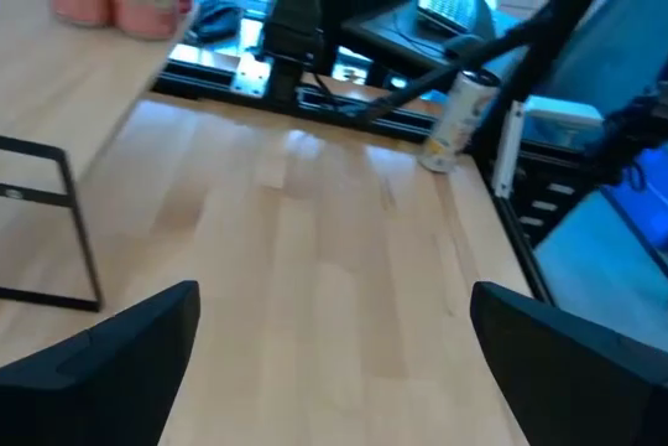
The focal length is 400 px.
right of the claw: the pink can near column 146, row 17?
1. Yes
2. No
2. No

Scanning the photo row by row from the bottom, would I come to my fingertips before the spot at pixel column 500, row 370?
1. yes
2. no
2. no

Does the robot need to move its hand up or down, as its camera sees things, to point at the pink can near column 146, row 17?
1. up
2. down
1. up

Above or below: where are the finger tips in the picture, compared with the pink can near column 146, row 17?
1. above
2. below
2. below

